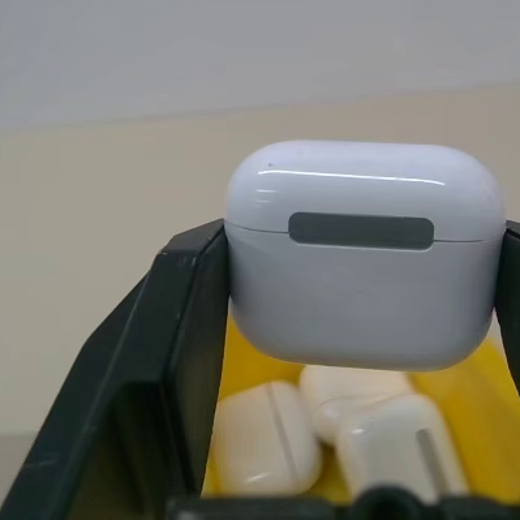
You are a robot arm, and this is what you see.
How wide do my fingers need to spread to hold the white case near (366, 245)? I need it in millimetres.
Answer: It's about 46 mm across.
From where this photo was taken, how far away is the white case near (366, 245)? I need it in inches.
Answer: Estimated at 3.4 in.
